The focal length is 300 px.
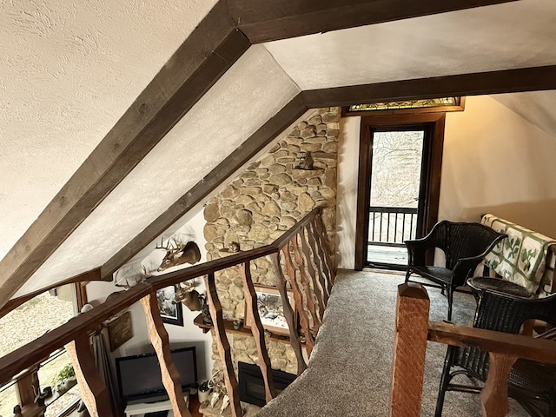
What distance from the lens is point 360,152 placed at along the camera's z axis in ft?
11.8

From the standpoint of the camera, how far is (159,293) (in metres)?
4.94

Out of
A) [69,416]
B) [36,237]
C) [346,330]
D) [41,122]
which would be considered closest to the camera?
[41,122]

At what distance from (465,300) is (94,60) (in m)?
3.69

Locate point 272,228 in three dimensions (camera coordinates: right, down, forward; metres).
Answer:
(-0.08, 0.26, 3.99)

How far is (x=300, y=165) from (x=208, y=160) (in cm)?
135

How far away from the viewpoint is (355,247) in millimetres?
3832

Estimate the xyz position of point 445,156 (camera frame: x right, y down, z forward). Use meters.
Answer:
(1.91, -0.59, 3.37)

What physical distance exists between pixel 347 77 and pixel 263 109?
0.72 meters

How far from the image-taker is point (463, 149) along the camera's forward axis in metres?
3.31

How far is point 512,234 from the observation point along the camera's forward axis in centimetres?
258

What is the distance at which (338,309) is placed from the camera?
2879 millimetres

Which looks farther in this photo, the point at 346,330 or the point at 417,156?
the point at 417,156

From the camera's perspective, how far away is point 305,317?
2.22 metres

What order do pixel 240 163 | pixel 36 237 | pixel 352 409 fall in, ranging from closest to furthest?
pixel 352 409 < pixel 36 237 < pixel 240 163

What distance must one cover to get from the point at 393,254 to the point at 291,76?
3.79 m

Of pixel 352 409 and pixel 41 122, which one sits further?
pixel 352 409

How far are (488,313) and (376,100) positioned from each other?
5.74ft

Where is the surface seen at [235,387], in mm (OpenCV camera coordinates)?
(-210, 895, 1472)

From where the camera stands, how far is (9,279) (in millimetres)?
2193

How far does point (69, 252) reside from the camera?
8.91 ft

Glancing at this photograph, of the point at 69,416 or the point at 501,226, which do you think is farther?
the point at 69,416

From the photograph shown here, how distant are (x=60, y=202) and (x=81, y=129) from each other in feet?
2.05
